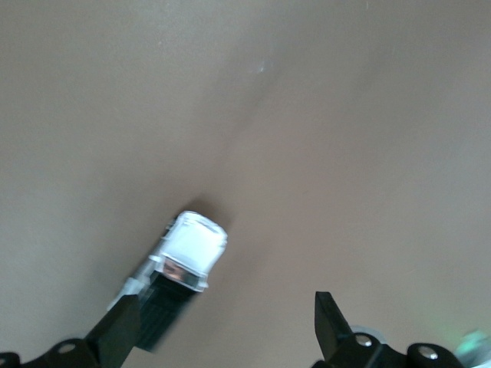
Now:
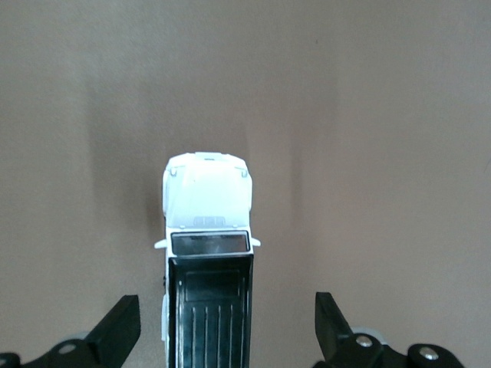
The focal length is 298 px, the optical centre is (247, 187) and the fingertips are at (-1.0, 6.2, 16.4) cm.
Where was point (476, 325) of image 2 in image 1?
out of view
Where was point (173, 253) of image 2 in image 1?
[162, 269]
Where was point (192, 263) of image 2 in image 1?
[167, 280]
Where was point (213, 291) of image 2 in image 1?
[168, 300]
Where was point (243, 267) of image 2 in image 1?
[189, 296]
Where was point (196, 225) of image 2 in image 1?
[180, 259]
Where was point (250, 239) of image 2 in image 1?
[201, 282]
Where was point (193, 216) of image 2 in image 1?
[182, 253]
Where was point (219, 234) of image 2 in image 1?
[188, 270]
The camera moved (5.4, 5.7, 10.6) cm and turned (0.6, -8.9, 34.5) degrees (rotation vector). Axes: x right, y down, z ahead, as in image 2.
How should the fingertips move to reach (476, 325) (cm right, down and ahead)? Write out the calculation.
Same point in image 1: out of view, so can't triangulate
Depth by eye ≈ 25.8 cm
Right of the camera ≈ 20.0 cm
Down from the camera ≈ 12.1 cm
From the fingertips = (right, down, depth) − fingertips = (20.0, 12.1, 25.8) − (-1.0, 6.2, 16.4) = (21.0, 5.9, 9.4) cm
Is that point where the fingertips would close? no
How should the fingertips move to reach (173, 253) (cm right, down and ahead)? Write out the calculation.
Same point in image 1: (162, 269)
Lens distortion: small
Corrected for the turn = (162, 269) rotated by (-0.6, 8.9, -34.5) degrees = (268, 291)
Disparity in x = 268 − 173 = 95 px
Pixels from centre = 268 − 247 = 21 px
Depth = (focal length × move right − pixels from centre × move ahead) ÷ disparity = (298 × 5.4 − 21 × 10.6) ÷ 95 = (1609.2 − 222.6) ÷ 95 = 1386.6 ÷ 95 = 14.6 cm
Right of the camera = (x − centre x) × depth ÷ focal length = (173 − 247) × 14.6 ÷ 298 = -3.6 cm
Down from the camera = (y − centre y) × depth ÷ focal length = (253 − 187) × 14.6 ÷ 298 = 3.2 cm
From the fingertips = (right, down, depth) − fingertips = (-3.6, 3.2, 14.6) − (-1.0, 6.2, 16.4) = (-2.6, -3.0, -1.8) cm
Is that point where the fingertips would close? no
